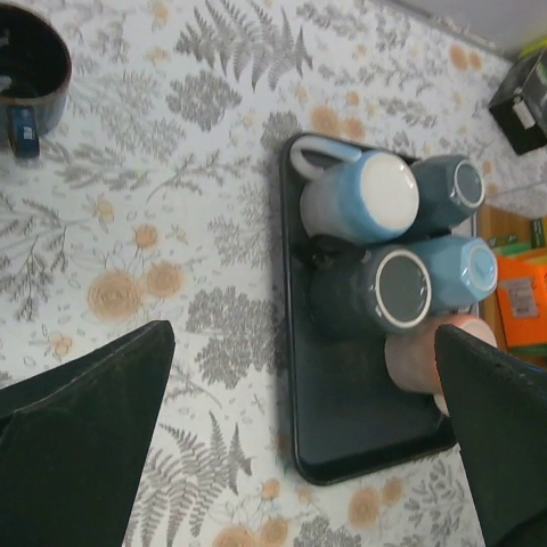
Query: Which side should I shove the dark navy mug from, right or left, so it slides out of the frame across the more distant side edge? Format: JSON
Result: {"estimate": "left"}
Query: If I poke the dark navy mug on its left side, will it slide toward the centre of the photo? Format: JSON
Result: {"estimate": "yes"}
